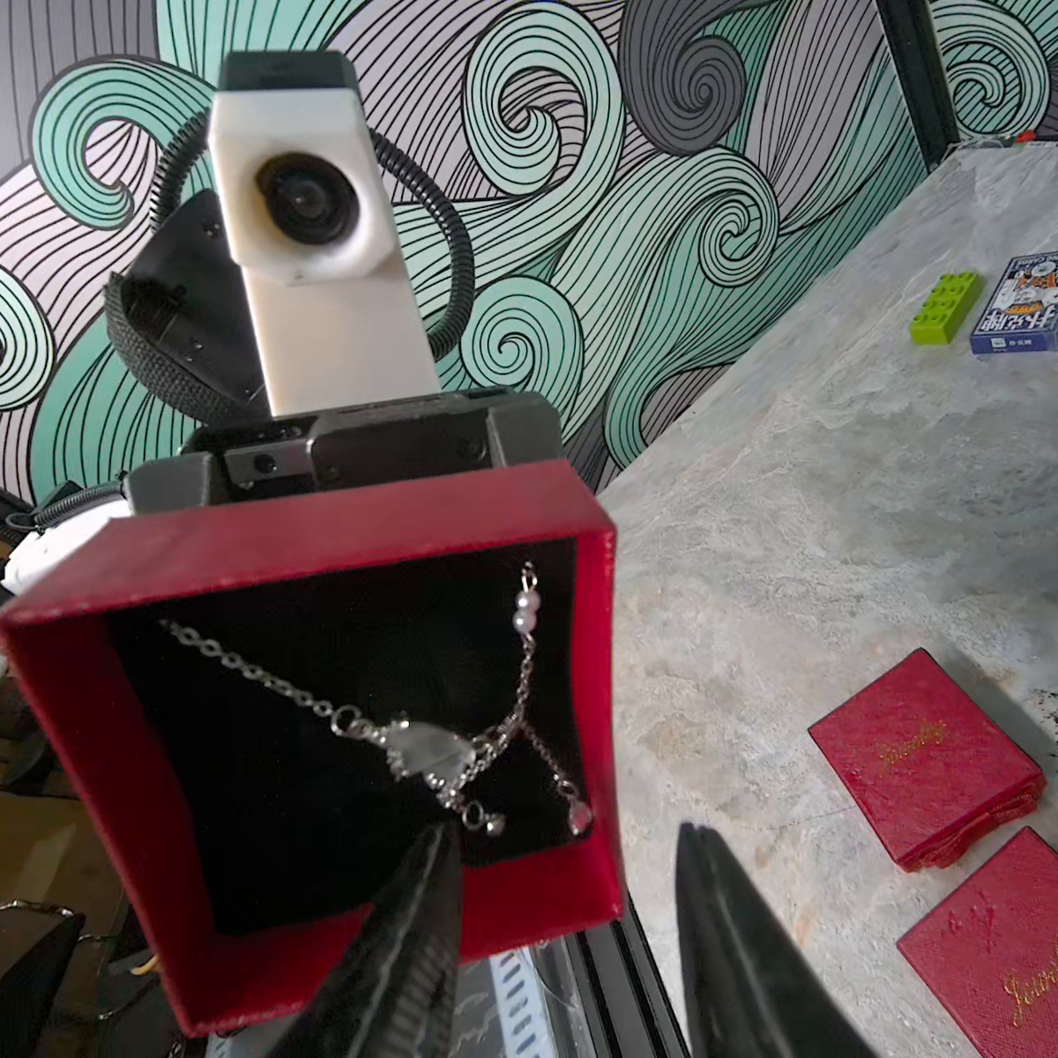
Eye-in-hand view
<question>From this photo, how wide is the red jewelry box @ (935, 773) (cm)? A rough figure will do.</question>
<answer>~8 cm</answer>
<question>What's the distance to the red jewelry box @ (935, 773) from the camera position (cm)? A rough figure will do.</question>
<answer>~32 cm</answer>
